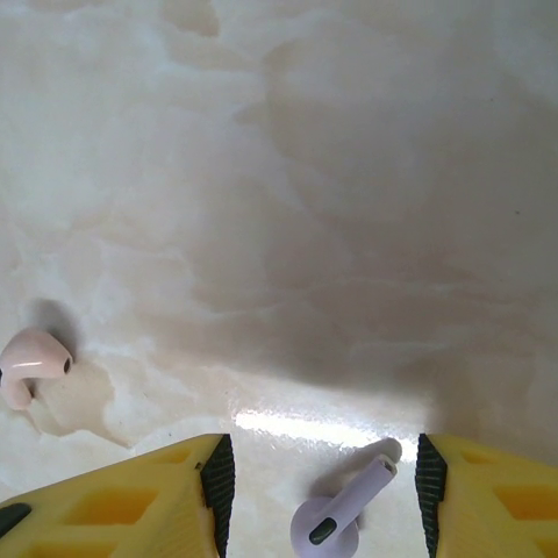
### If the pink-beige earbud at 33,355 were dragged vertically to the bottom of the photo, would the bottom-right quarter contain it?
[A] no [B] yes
[A]

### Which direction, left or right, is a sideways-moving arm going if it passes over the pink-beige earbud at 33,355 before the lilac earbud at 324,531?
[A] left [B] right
[B]

